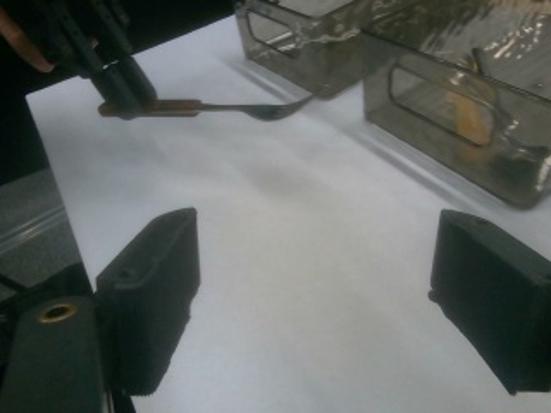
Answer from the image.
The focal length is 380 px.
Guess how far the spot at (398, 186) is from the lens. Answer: 26.1 cm
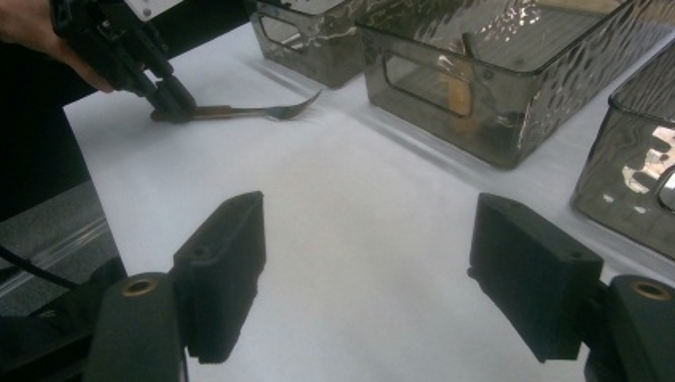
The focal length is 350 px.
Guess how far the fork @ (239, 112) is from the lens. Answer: 36.0 cm
